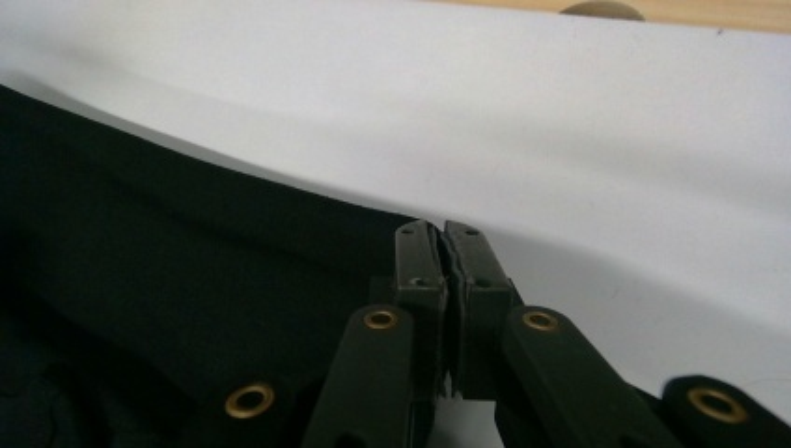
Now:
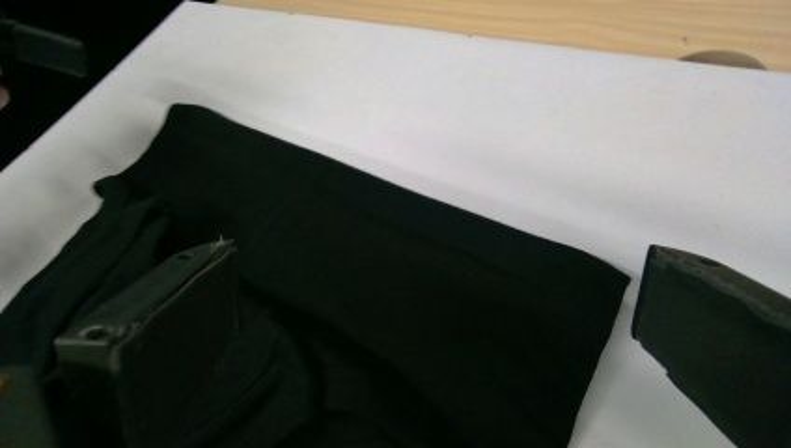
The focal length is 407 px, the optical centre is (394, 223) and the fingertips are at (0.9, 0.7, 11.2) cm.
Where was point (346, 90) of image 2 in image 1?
[197, 66]
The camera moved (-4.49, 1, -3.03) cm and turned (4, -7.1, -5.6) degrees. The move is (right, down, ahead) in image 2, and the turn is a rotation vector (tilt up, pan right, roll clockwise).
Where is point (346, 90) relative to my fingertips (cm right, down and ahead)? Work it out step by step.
In image 1: (197, 66)
Lens distortion: small
Without the rotation = (197, 66) rotated by (-4, 7.1, 5.6) degrees = (273, 90)
Parallax in x = 273 - 346 = -73 px
Pixels from centre = 273 - 394 = -121 px
Depth = (focal length * move right - pixels from centre * move ahead) / parallax = (407 * (-4.49) - (-121) * (-3.03)) / (-73) = (-1827.43 - 366.63) / (-73) = -2194.06 / (-73) = 30.1 cm
Right of the camera = (x - centre x) * depth / focal length = (346 - 394) * 30.1 / 407 = -3.5 cm
Down from the camera = (y - centre y) * depth / focal length = (90 - 223) * 30.1 / 407 = -9.8 cm
From the fingertips = (right, down, depth) - fingertips = (-3.5, -9.8, 30.1) - (0.9, 0.7, 11.2) = (-4.4, -10.5, 18.9) cm
Would the fingertips close on that exact spot? no
